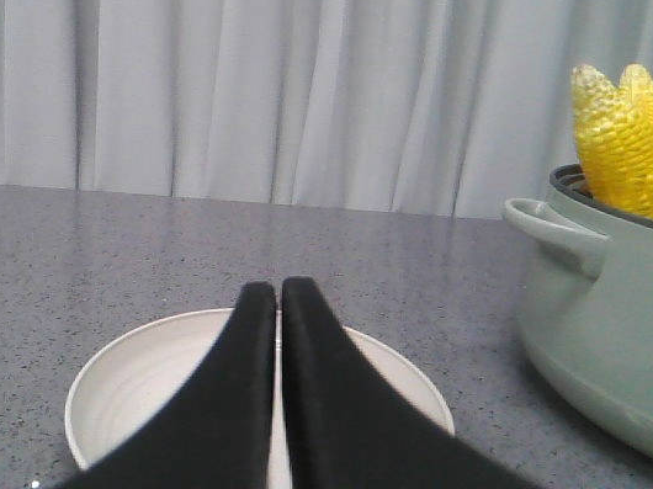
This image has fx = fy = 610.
> Sideways bump of the corn at (627, 132) with the gripper: trailing edge is left or right, camera view? Format: JSON
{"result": "left"}
> Taking x to grow rightward, would the offset dx = x_centre - x_object for the corn at (627, 132) be positive or negative? Format: JSON
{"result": "negative"}
